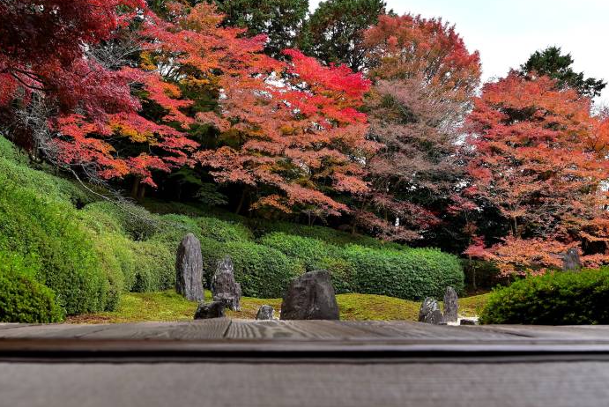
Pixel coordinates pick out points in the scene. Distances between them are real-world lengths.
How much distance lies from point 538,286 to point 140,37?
10000 millimetres

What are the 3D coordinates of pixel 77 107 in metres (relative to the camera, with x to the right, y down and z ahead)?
(-2.67, -1.14, 5.51)

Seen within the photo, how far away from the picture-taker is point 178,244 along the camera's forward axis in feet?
33.7

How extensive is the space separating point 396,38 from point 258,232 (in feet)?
27.1

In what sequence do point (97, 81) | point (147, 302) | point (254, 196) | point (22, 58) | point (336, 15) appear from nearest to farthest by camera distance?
point (22, 58), point (97, 81), point (147, 302), point (254, 196), point (336, 15)

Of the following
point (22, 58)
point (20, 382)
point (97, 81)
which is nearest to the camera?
point (20, 382)

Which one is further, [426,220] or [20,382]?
[426,220]

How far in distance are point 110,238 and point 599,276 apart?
23.8ft

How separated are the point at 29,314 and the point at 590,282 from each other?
16.7 ft

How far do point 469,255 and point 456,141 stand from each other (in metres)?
3.53

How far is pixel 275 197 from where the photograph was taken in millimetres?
12808

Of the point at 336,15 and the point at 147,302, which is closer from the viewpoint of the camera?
the point at 147,302

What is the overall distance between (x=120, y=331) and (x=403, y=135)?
1406cm

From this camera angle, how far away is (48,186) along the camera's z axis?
333 inches

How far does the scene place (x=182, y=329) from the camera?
1072 millimetres

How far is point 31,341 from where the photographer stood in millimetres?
713

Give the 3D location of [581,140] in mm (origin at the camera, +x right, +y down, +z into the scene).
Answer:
(7365, -1687, 12953)

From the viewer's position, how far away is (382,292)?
12.9 metres

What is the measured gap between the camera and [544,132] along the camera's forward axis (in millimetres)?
12734

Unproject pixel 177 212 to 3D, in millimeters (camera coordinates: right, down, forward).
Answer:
(-3364, 241, 12526)

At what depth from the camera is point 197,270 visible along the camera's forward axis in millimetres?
9099

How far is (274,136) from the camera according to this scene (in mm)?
11685
